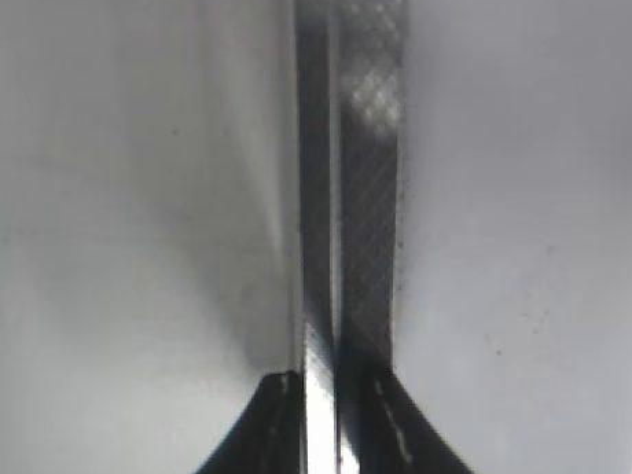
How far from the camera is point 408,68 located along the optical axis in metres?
0.105

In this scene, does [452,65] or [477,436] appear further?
[477,436]

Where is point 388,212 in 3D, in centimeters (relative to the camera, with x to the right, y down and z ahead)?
(1.2, -0.4, 11.3)

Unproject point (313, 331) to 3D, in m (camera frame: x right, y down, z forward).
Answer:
(0.000, 0.017, 0.118)

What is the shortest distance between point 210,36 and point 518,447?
0.099 metres

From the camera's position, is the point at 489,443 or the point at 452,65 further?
the point at 489,443

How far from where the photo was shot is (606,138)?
0.114 m

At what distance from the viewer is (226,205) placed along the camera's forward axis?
0.117m

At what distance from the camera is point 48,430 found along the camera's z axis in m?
0.132

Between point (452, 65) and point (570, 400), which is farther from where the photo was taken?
point (570, 400)

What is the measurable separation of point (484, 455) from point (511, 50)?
3.17 inches

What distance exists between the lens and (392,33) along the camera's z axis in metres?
0.102

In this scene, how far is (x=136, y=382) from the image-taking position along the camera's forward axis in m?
0.129

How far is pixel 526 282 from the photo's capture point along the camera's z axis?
0.402ft

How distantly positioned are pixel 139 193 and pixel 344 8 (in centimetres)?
4.5

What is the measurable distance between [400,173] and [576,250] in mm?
36

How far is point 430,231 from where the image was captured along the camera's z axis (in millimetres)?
116

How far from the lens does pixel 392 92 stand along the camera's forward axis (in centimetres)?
10.6

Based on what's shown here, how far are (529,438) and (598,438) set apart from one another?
1.5 cm

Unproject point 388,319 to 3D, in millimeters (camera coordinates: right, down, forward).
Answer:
(13, 15, 121)

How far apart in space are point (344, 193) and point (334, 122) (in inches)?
0.46
